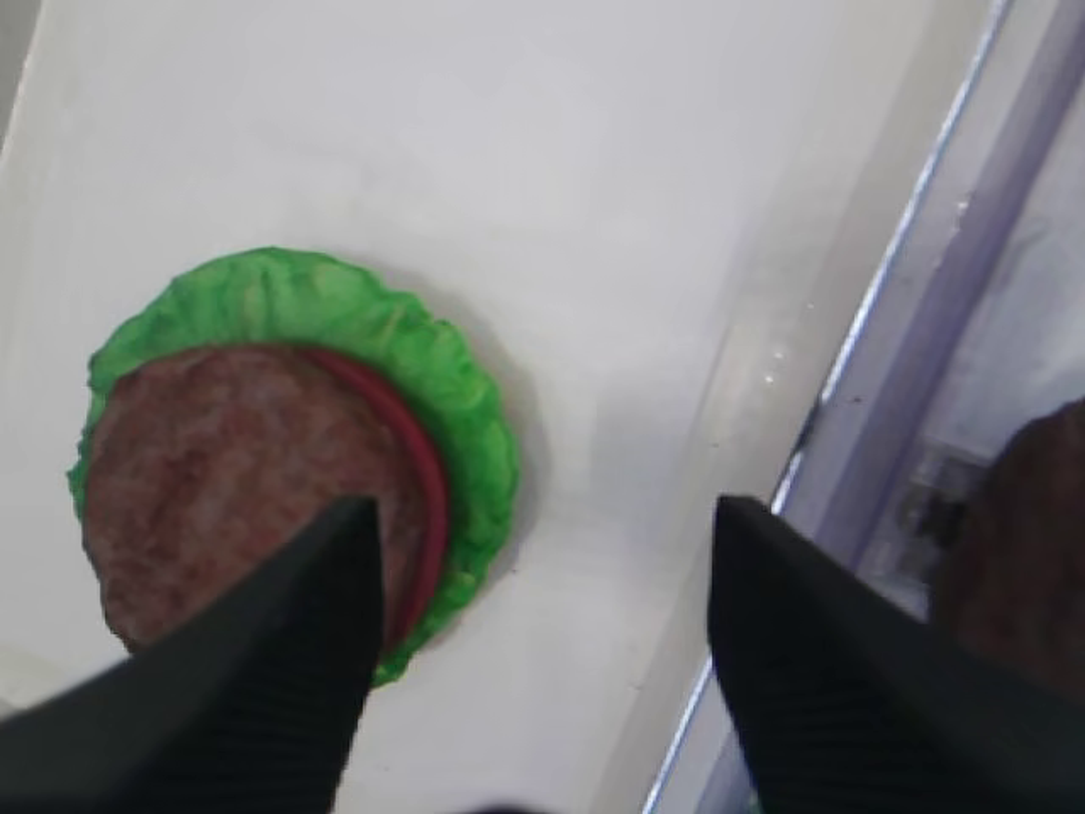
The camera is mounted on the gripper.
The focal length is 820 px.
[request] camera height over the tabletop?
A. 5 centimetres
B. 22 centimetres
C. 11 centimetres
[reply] B
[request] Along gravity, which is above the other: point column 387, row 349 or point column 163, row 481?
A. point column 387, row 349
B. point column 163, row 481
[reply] B
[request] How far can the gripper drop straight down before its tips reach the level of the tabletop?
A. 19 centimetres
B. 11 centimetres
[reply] B
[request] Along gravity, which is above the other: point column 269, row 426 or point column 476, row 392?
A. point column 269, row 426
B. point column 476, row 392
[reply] A
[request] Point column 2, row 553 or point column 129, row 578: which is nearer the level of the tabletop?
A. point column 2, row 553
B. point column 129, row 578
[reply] A
